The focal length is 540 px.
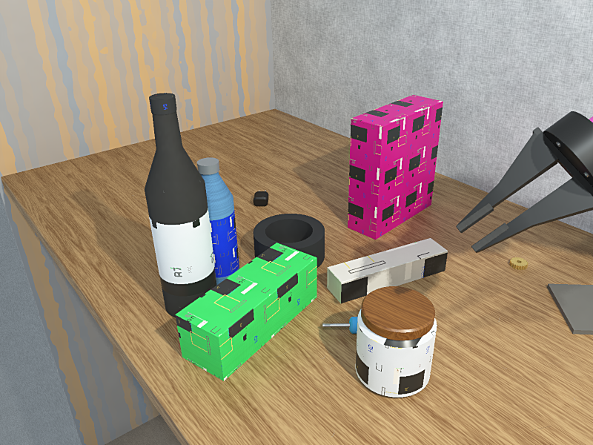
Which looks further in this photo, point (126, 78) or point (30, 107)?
point (126, 78)

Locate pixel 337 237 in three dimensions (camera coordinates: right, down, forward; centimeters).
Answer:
(7.1, 2.6, 92.2)

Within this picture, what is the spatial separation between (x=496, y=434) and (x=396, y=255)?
0.299 metres

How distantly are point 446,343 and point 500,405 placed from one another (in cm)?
10.8

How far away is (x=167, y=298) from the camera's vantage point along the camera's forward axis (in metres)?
0.734

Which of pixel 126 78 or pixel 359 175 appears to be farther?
pixel 126 78

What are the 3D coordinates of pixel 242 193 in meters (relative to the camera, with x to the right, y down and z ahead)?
(-0.108, -0.059, 1.082)

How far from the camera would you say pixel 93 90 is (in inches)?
48.40

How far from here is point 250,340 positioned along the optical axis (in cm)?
66.3

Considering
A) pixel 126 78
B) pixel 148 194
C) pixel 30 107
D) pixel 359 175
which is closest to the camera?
pixel 148 194

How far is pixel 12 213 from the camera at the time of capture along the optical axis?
48.17 inches

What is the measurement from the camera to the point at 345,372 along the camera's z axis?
64.7cm

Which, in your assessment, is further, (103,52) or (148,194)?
(103,52)

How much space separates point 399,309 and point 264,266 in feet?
0.686

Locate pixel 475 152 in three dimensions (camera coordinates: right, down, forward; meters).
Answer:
(0.352, -0.138, 1.055)

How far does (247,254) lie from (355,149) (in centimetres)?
24.6

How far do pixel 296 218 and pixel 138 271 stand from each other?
0.872 feet

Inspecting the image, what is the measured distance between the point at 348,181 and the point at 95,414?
42.10 inches

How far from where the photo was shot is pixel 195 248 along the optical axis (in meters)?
0.692

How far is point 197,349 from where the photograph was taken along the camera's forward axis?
0.644 meters

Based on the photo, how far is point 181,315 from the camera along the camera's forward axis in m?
0.639

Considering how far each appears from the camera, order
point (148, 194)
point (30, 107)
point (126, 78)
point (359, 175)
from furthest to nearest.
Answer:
point (126, 78), point (30, 107), point (359, 175), point (148, 194)

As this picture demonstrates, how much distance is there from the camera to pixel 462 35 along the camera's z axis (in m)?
0.997
